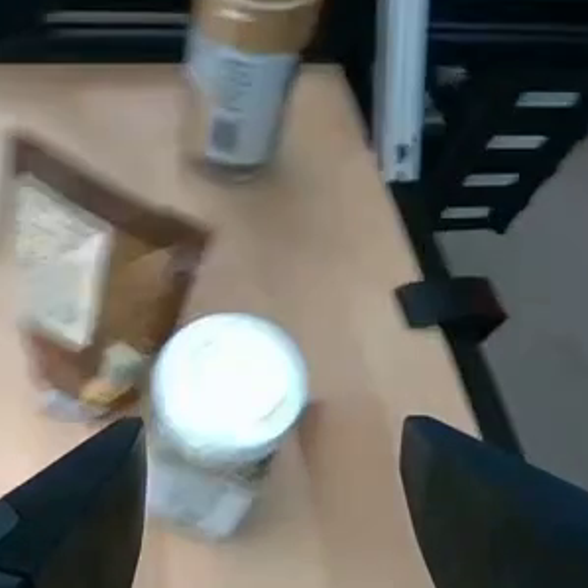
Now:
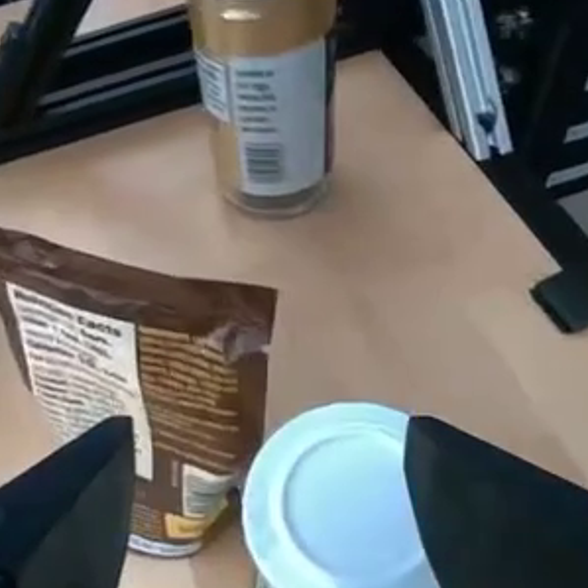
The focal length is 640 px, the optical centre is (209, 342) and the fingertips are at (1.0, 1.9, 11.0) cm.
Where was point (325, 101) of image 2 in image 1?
[282, 100]
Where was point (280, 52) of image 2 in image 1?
[260, 53]
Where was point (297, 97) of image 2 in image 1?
[263, 91]
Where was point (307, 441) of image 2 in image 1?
[211, 335]
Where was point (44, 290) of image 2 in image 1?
[54, 188]
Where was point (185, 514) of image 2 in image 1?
[106, 380]
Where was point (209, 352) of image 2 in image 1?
[157, 265]
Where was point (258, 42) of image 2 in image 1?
[246, 40]
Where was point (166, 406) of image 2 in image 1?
[113, 295]
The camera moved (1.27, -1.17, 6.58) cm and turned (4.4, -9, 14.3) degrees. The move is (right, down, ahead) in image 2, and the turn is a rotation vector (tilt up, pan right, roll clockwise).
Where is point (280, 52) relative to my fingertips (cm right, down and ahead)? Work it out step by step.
Same point in image 1: (260, 53)
Lens distortion: small
Without the rotation = (260, 53) rotated by (-4.4, 9, -14.3) degrees = (292, 90)
Shift in y = 90 − 52 = 38 px
Pixels from centre = 90 − 342 = -252 px
Depth = (focal length × move down − pixels from centre × move ahead) / shift = (640 × (-1.17) − (-252) × 6.58) / 38 = (-748.8 − (-1658.16)) / 38 = 909.36 / 38 = 23.9 cm
Right of the camera = (x − centre x) × depth / focal length = (280 − 209) × 23.9 / 640 = 2.7 cm
Down from the camera = (y − centre y) × depth / focal length = (52 − 342) × 23.9 / 640 = -10.8 cm
From the fingertips = (right, down, depth) − fingertips = (2.7, -10.8, 23.9) − (1.0, 1.9, 11.0) = (1.7, -12.7, 12.9) cm
Would closing now pinch that exact spot? no
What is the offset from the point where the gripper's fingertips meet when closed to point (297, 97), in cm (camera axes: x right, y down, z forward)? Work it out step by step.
Same point in image 1: (263, 91)
Lens distortion: small
Without the rotation = (263, 91) rotated by (-4.4, 9, -14.3) degrees = (305, 124)
Shift in y = 124 − 97 = 27 px
Pixels from centre = 124 − 342 = -218 px
Depth = (focal length × move down − pixels from centre × move ahead) / shift = (640 × (-1.17) − (-218) × 6.58) / 27 = (-748.8 − (-1434.44)) / 27 = 685.64 / 27 = 25.4 cm
Right of the camera = (x − centre x) × depth / focal length = (297 − 209) × 25.4 / 640 = 3.5 cm
Down from the camera = (y − centre y) × depth / focal length = (97 − 342) × 25.4 / 640 = -9.7 cm
From the fingertips = (right, down, depth) − fingertips = (3.5, -9.7, 25.4) − (1.0, 1.9, 11.0) = (2.5, -11.6, 14.4) cm
Would closing now pinch that exact spot? no
